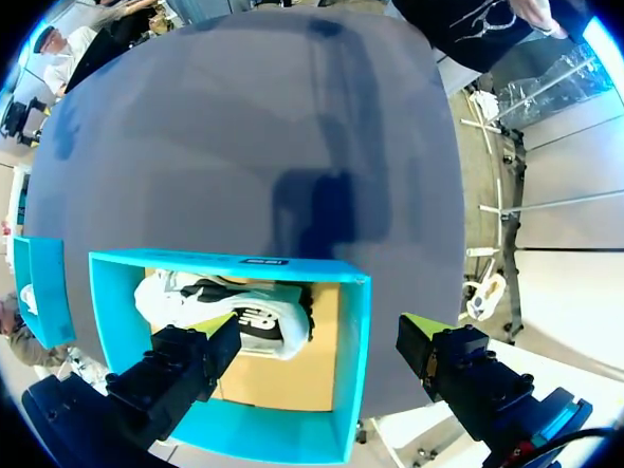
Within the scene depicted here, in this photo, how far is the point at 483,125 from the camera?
1138mm

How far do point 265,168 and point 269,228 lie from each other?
9.7 cm

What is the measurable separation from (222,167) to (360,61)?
0.35m

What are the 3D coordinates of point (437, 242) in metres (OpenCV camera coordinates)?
(0.218, 0.015, 0.346)

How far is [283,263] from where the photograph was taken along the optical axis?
0.26 metres

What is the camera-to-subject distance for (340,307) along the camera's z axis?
1.089ft

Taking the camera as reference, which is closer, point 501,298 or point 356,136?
point 356,136

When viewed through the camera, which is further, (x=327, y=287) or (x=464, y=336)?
(x=327, y=287)

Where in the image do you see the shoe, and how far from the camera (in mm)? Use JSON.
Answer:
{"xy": [289, 326], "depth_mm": 230}

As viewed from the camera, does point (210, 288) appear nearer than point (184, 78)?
Yes

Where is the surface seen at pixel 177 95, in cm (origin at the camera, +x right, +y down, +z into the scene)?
(-29.2, -29.3, 34.5)

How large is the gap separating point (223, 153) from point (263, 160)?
7.4 centimetres

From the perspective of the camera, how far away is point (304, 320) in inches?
10.18

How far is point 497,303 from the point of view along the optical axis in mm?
1109

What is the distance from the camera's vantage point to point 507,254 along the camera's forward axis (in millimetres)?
1123

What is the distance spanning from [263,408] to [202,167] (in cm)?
45.3

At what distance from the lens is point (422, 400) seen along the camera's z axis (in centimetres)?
33.8

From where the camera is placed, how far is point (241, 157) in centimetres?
34.4
